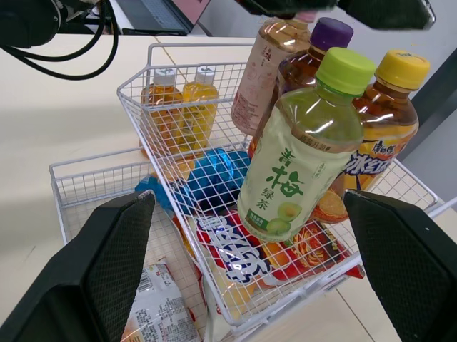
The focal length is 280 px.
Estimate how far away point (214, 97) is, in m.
0.413
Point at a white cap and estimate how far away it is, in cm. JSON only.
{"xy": [205, 74], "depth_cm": 39.9}
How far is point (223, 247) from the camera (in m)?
0.282
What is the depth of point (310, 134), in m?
0.176
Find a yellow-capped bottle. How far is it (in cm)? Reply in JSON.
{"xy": [196, 127], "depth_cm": 41.9}
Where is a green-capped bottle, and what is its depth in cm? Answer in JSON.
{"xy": [313, 132], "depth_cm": 17.5}
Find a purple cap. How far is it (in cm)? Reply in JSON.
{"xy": [330, 32], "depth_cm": 22.1}
